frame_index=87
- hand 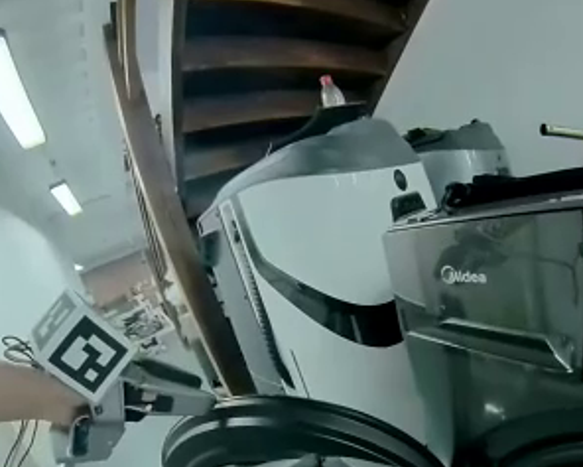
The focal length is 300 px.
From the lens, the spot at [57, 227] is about 4.20 metres away.
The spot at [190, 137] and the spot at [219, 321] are 0.95 metres apart.
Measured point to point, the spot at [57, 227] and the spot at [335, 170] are 5.17 metres apart.
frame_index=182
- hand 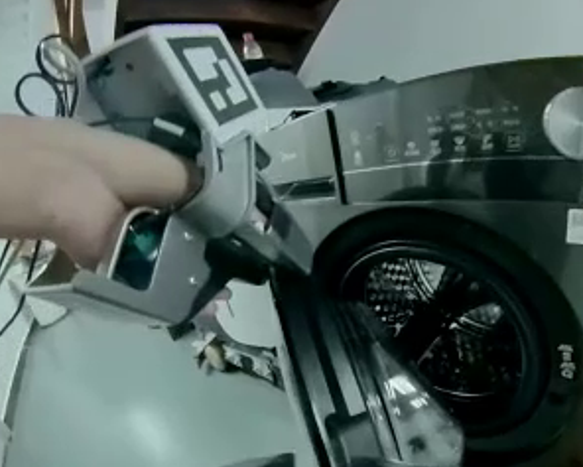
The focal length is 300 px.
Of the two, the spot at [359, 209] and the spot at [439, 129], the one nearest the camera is the spot at [439, 129].
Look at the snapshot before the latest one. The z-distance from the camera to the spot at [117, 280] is 4.67 metres.
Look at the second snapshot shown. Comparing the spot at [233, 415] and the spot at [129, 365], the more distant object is the spot at [129, 365].
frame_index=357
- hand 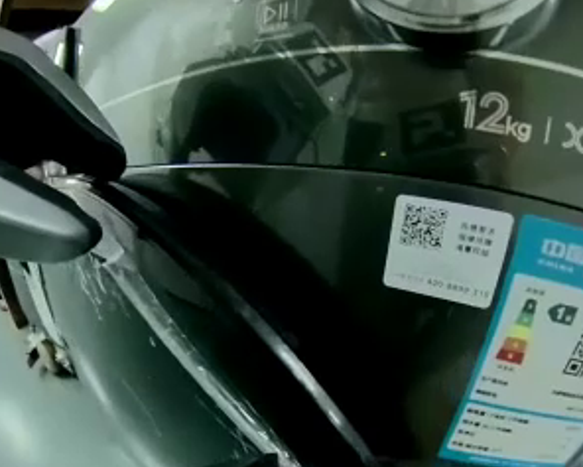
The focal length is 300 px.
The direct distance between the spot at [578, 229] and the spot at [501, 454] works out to 0.10 metres.
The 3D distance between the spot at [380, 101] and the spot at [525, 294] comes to 0.08 metres.
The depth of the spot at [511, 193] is 0.08 metres.
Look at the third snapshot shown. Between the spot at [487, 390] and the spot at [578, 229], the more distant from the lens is the spot at [487, 390].
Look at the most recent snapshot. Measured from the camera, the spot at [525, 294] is 0.08 metres away.
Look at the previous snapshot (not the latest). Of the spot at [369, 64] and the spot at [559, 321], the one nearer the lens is the spot at [559, 321].
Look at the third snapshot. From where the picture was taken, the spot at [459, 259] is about 0.09 metres away.
